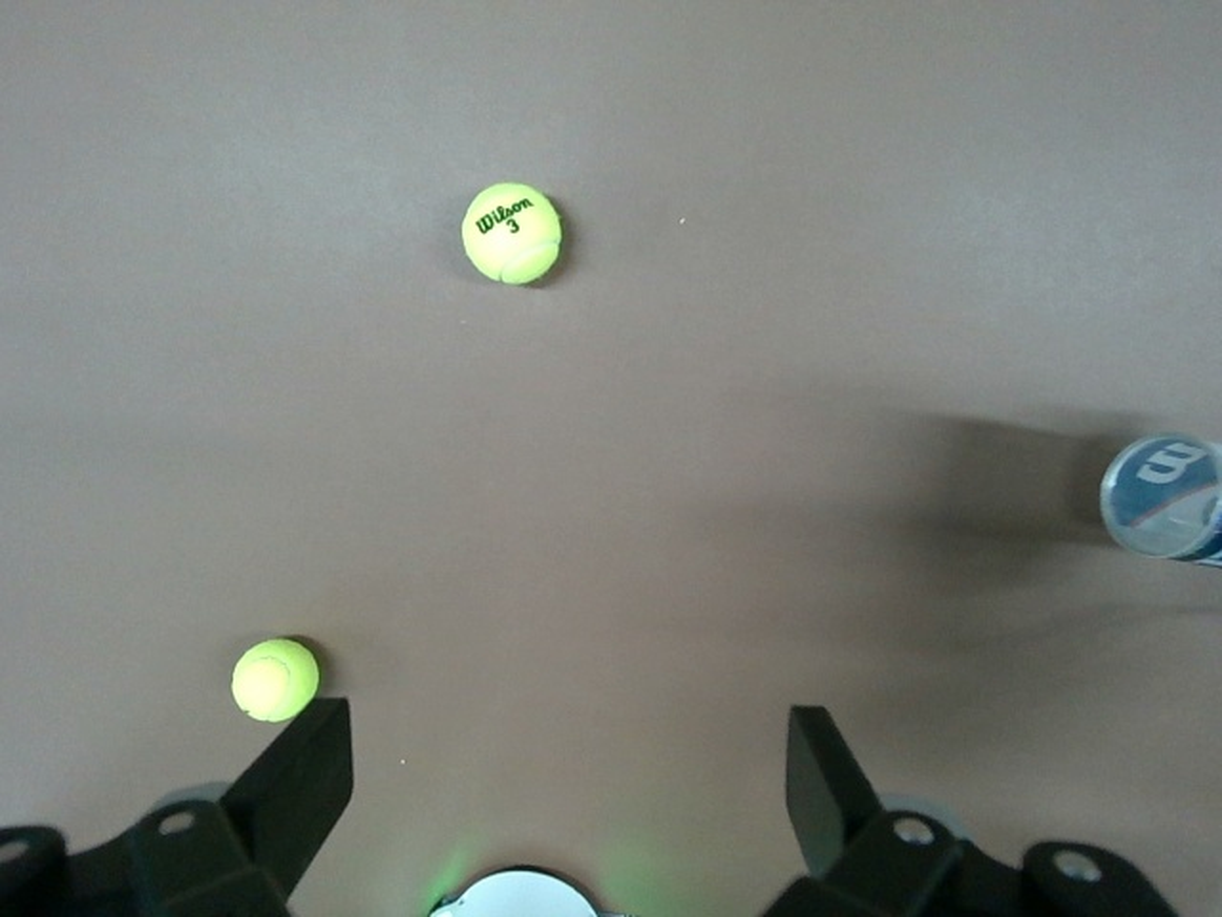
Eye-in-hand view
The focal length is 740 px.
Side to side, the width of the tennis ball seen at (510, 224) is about 6.7 cm.
